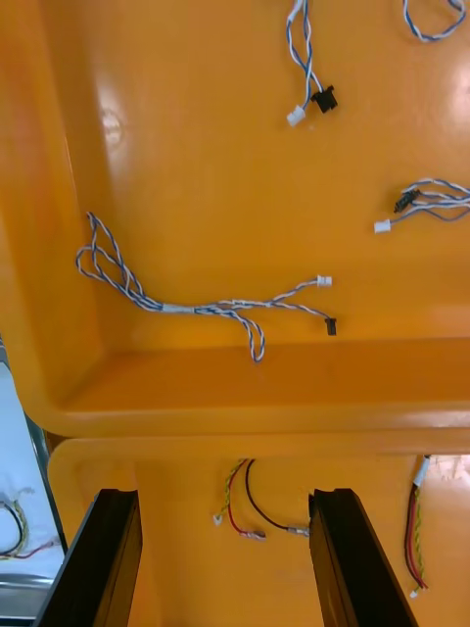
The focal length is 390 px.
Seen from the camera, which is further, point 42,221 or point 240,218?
point 240,218

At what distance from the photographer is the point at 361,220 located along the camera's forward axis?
8.49 inches

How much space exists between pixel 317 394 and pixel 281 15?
0.618ft

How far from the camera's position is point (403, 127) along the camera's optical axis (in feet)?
0.653

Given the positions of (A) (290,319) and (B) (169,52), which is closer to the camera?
(B) (169,52)

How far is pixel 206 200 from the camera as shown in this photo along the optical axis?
22.0 centimetres

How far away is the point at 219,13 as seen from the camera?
19.0cm

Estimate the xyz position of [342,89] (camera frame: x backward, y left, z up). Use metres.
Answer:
(-0.196, -0.059, 0.114)

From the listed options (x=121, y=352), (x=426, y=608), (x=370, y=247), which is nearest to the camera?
(x=370, y=247)

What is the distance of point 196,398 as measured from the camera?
0.656 ft

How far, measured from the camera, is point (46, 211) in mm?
201

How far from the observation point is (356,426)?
187mm

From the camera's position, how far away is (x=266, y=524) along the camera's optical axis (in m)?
0.289

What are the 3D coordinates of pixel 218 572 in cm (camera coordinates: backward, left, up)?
(-30.9, 0.6, -21.0)

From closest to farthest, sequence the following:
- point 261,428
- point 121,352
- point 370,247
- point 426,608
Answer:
point 261,428, point 370,247, point 121,352, point 426,608

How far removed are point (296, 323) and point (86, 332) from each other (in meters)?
0.128

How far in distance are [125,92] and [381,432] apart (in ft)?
0.719

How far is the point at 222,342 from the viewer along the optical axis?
0.810ft

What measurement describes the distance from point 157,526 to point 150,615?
0.081m

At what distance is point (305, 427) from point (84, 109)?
0.675 feet

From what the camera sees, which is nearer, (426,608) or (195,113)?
(195,113)

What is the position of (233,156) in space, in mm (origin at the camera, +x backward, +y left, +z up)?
(-211, -4, 86)

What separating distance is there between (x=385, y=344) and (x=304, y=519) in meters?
0.148
